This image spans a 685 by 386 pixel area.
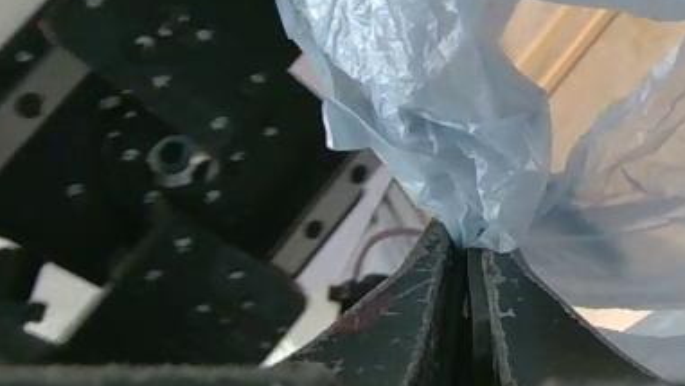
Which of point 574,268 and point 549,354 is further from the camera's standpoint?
point 574,268

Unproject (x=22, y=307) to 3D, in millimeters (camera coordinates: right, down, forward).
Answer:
(-70, 25, 192)

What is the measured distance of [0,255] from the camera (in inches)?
7.69

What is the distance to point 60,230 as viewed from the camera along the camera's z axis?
0.201 metres

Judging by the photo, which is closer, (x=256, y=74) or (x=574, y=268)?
(x=574, y=268)

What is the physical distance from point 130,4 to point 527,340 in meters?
0.130

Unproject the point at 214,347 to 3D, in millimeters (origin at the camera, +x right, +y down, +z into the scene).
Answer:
(-32, 39, 216)

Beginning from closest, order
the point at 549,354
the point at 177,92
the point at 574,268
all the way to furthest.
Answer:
the point at 549,354, the point at 574,268, the point at 177,92

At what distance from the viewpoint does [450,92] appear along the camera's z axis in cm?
13.5

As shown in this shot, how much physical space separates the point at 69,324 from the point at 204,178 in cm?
4.6

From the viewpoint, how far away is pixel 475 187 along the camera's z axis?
0.134 metres

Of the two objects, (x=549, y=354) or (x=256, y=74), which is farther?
(x=256, y=74)

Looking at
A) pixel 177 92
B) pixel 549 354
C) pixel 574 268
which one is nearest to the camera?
pixel 549 354

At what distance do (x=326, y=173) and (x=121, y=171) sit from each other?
5.1 centimetres

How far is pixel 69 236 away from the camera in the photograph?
0.664 feet

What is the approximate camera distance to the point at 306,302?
22.3 centimetres

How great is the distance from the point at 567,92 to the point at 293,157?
50.0 centimetres

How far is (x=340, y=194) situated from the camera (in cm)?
22.2

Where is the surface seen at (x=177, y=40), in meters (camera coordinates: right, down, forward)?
(-0.037, -0.036, 0.186)

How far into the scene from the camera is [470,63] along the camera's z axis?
5.32 inches

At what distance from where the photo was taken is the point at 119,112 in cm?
19.7
